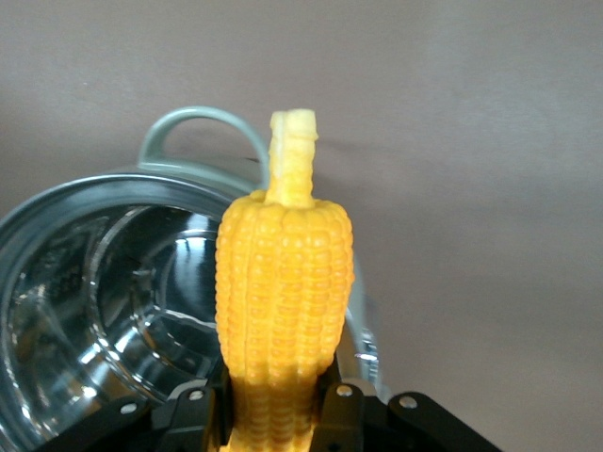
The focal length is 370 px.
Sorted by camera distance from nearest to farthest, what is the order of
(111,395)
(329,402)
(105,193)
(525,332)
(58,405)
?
(329,402) < (105,193) < (58,405) < (111,395) < (525,332)

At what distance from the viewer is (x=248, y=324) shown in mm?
115

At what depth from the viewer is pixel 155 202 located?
182 millimetres

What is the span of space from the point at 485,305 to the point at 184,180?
0.858 ft

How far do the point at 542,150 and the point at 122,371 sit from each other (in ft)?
1.204

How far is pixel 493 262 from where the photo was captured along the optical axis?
29.5 centimetres

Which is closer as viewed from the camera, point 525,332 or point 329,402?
point 329,402

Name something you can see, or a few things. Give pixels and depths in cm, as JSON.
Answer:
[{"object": "corn", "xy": [285, 283], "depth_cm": 10.9}]

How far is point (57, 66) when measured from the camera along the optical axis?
0.294m

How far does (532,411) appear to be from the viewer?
323 millimetres

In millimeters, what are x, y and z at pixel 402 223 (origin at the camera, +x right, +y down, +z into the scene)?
(80, -3, 295)

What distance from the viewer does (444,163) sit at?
11.05 inches

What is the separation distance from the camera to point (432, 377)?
32.3 cm

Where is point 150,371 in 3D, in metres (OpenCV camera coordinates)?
(-0.126, 0.118, 0.297)

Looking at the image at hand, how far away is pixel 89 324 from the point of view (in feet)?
0.909

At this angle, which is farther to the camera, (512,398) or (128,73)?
(512,398)

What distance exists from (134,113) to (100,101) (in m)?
0.030

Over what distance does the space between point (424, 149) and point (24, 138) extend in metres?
0.334
